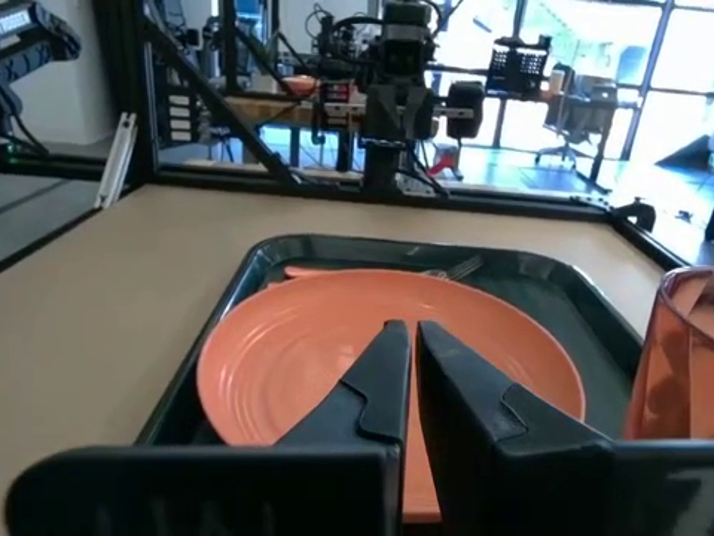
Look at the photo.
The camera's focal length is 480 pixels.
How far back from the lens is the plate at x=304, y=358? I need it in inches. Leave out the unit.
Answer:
14.7
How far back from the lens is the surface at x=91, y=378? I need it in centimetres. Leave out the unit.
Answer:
35.2
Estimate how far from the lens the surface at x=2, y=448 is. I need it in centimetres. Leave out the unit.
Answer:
29.4
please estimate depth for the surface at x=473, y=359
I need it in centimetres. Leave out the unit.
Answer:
8.4
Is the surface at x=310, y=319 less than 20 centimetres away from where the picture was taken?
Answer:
Nope.
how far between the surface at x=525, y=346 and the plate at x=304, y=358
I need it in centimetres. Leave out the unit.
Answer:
17.3
